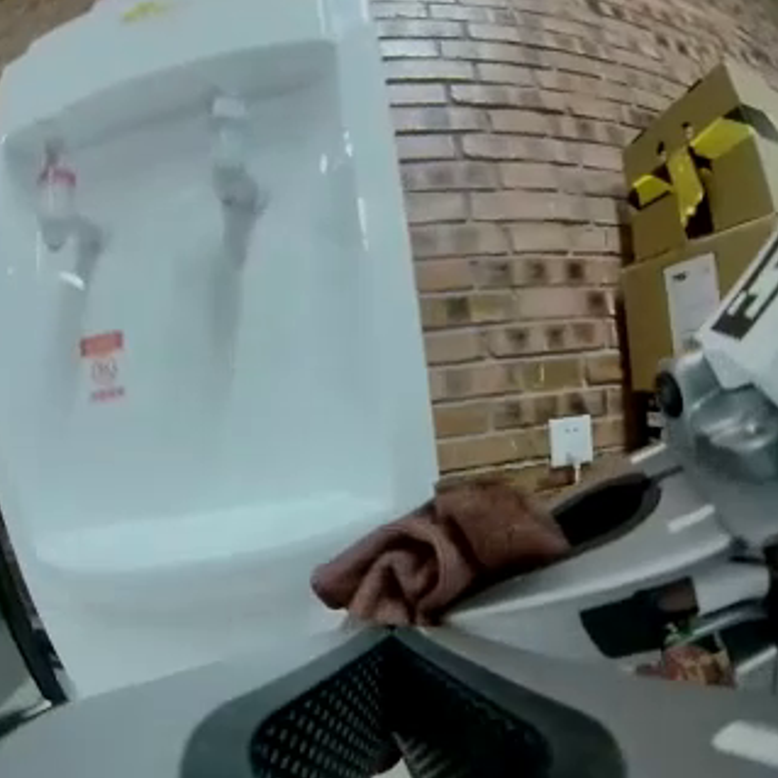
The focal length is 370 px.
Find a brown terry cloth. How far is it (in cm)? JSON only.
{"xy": [476, 535], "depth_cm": 11.9}
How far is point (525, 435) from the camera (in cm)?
63.9
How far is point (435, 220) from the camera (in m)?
0.57
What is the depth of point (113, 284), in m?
0.20
